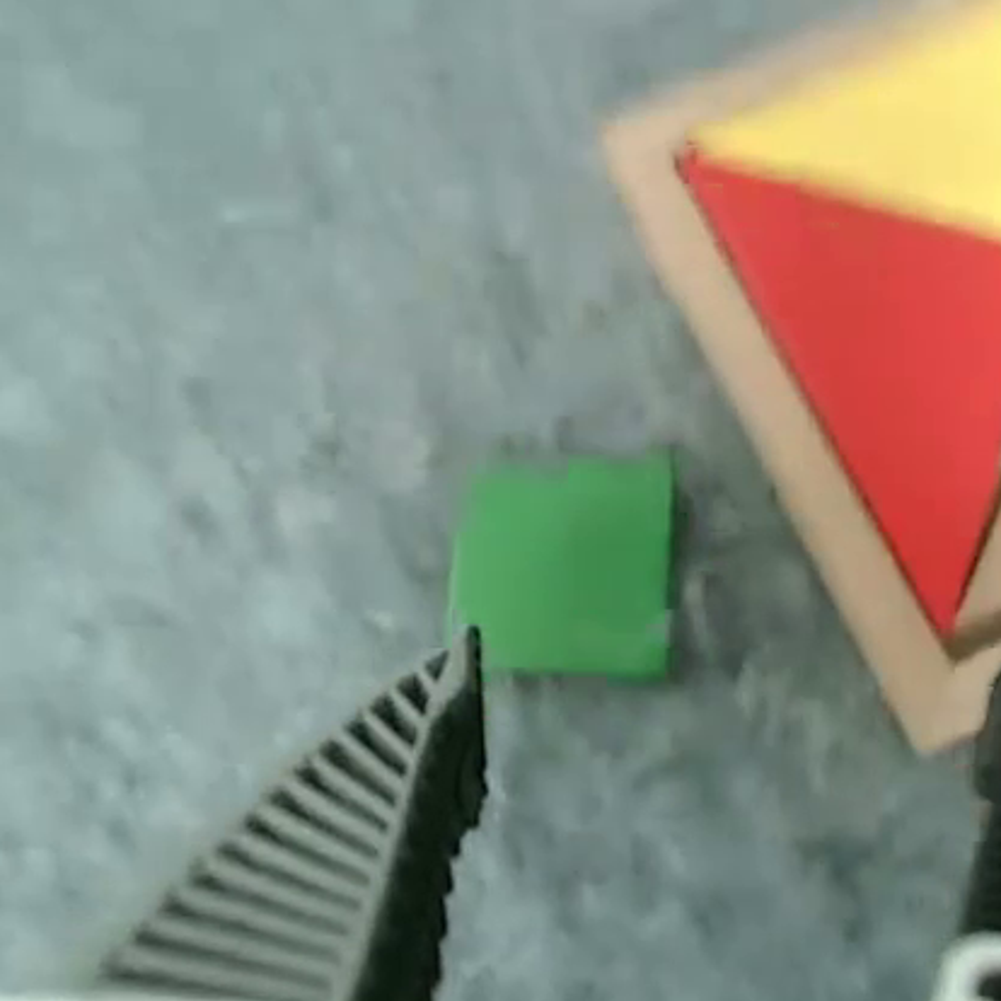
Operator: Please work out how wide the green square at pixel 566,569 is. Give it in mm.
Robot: approximately 34 millimeters
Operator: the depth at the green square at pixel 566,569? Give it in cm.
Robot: approximately 16.3 centimeters
